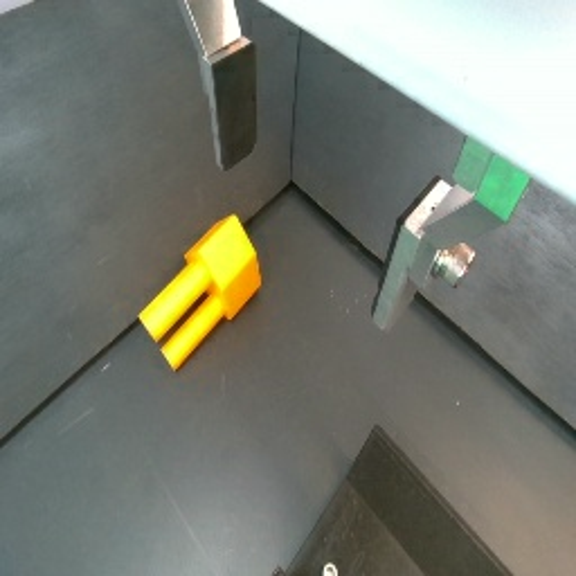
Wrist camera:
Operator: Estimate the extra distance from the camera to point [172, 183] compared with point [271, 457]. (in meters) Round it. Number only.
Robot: 0.06
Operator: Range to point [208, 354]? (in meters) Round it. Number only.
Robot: 0.32
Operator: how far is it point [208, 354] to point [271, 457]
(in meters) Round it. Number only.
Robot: 0.09
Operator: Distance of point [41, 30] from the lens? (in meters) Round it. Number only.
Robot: 0.28
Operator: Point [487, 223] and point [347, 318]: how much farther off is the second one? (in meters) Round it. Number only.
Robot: 0.24
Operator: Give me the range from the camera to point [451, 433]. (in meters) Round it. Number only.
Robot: 0.29
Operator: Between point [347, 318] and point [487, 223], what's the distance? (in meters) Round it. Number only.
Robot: 0.24
